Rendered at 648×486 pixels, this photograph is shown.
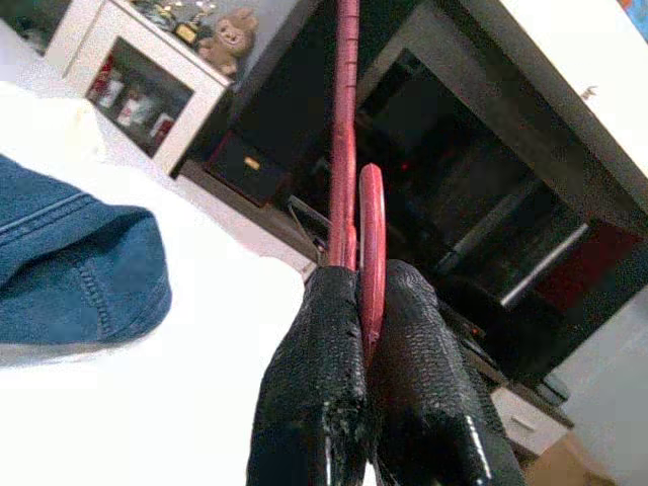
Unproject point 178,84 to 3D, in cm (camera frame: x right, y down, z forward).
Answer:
(-44.5, -46.1, 121.5)

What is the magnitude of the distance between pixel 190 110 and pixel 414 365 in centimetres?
126.6

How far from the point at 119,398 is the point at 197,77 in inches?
43.31

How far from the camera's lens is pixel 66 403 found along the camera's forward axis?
0.749 feet

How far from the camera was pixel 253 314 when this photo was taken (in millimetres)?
431

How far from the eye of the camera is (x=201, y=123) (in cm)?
120.6

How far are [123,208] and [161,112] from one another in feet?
3.656

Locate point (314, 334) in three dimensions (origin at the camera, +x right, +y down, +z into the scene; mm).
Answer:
(-2, 15, 64)

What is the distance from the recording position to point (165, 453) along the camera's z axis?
0.784ft

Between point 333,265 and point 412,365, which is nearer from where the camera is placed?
point 412,365

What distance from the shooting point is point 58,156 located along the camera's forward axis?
443 mm

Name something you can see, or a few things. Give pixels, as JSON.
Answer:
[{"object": "thin red hanger", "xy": [346, 131]}]

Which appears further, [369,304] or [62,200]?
[62,200]

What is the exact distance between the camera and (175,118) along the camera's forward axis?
4.190 ft

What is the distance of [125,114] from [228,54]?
0.419 meters

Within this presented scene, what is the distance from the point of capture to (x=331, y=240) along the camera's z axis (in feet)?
0.328

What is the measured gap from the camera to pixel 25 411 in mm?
209

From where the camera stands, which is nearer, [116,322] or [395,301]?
[395,301]
